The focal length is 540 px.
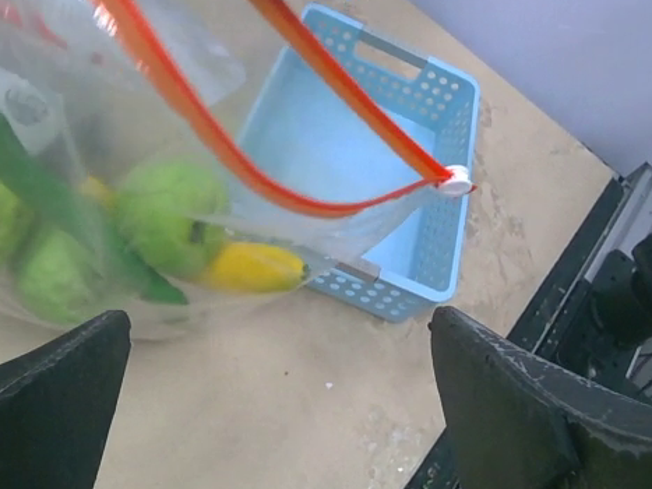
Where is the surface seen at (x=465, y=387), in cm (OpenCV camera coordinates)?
(3.0, 3.1, 11.9)

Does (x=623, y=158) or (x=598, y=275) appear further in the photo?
(x=623, y=158)

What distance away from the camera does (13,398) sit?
0.281ft

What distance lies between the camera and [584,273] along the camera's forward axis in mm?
626

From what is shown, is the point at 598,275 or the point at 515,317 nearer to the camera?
the point at 515,317

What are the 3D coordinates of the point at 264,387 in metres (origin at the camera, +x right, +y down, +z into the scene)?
(-0.049, 0.114, 0.434)

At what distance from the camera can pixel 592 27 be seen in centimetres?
70.4

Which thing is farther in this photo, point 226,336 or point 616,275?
point 616,275

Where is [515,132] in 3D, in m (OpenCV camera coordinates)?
(0.249, -0.148, 0.715)

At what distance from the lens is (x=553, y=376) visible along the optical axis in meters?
0.096

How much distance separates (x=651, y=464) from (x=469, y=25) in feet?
2.760

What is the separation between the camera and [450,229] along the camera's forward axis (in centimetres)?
48.7

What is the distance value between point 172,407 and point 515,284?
370 mm

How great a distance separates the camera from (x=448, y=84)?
23.57 inches

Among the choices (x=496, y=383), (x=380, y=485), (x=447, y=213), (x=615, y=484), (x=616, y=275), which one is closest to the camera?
(x=615, y=484)

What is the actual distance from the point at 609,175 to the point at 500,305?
313 millimetres

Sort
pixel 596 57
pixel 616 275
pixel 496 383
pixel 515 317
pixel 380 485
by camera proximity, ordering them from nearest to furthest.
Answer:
pixel 496 383
pixel 380 485
pixel 515 317
pixel 616 275
pixel 596 57

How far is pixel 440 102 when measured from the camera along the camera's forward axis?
2.025 feet

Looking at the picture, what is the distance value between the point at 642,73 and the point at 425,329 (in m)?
0.473

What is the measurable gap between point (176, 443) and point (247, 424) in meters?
0.055

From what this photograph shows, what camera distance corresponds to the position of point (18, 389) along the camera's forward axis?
0.088 meters

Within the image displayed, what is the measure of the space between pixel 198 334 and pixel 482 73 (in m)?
0.551

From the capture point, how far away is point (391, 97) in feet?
2.055
